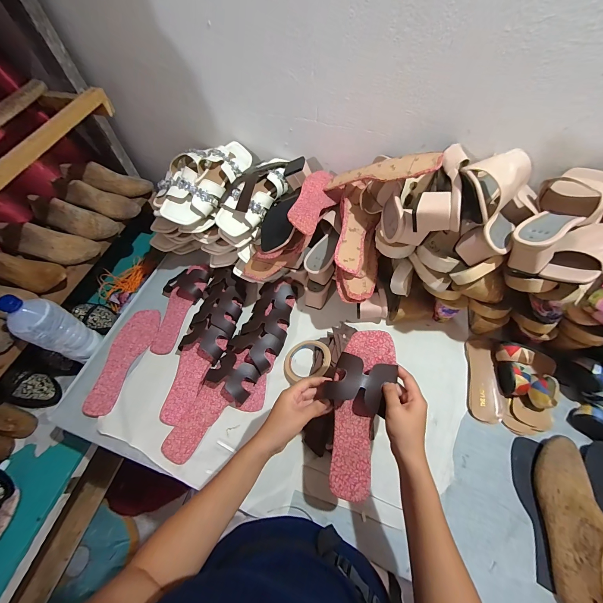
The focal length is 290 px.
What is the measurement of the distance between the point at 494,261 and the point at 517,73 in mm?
286

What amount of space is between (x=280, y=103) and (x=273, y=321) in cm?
46.2

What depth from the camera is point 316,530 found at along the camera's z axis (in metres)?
0.403

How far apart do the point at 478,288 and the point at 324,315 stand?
1.060ft

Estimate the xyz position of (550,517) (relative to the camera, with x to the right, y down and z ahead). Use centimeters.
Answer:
(39.6, 34.4, 45.5)

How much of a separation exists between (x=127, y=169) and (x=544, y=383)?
45.29 inches

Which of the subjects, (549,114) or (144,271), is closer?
(549,114)

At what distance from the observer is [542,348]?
60.7 centimetres

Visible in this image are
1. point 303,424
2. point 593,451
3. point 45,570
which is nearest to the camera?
point 303,424

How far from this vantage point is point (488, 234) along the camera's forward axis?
1.453 ft

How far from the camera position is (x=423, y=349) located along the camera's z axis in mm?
623

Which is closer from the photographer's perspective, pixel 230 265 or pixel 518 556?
pixel 518 556

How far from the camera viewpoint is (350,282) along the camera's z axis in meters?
0.553

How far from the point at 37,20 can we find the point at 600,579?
1333 millimetres

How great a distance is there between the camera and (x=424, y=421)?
38.4cm

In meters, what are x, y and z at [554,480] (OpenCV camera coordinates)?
(0.417, 0.296, 0.471)

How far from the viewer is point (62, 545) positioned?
93.7cm

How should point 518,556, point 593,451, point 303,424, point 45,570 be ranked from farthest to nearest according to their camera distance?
1. point 45,570
2. point 593,451
3. point 518,556
4. point 303,424

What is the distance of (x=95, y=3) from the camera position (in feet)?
1.923

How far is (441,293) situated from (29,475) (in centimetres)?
99.3

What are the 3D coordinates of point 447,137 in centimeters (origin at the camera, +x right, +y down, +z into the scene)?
(27.5, -30.9, 53.8)

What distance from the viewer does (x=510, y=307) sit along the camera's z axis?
550 mm

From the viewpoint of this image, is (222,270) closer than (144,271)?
Yes
